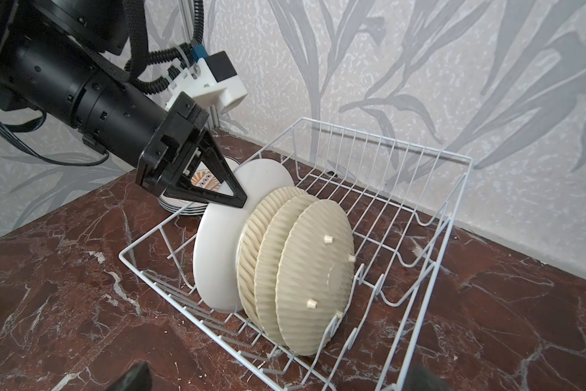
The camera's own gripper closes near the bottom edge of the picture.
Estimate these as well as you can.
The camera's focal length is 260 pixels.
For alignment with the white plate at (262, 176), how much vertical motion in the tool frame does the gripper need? up 2 mm
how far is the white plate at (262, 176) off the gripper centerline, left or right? left 19 mm
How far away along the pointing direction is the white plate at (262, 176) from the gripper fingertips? 240 mm
